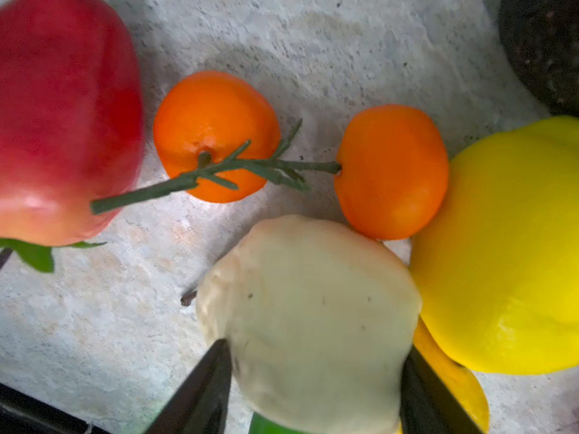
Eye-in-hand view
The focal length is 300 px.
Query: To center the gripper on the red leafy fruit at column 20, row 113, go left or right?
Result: left
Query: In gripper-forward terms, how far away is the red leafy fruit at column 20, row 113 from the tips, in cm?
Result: Roughly 1.6 cm ahead of the tips.
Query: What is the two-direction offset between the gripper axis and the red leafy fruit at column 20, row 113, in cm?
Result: Move the gripper 7.4 cm left and 6.9 cm up.
